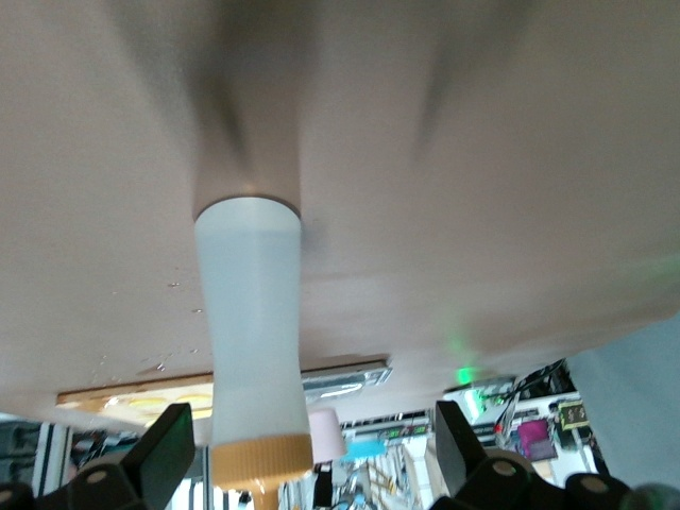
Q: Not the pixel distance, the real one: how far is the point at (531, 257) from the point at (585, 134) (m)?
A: Around 0.189 m, point to point.
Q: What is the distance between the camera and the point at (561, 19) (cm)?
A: The depth is 17.5 cm.
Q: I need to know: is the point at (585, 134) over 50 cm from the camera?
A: No.
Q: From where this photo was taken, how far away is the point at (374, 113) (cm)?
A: The depth is 20.8 cm.
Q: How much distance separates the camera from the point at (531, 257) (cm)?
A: About 41.7 cm.
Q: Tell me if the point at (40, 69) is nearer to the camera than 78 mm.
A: No.
